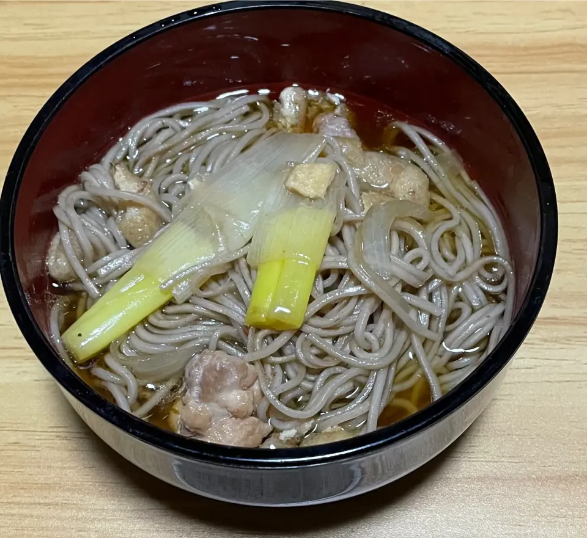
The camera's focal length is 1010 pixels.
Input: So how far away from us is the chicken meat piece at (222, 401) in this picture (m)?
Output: Depth: 0.244m.
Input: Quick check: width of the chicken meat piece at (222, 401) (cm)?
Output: About 2.1cm, judging by the image.
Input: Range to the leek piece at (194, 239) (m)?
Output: Maybe 0.261m.
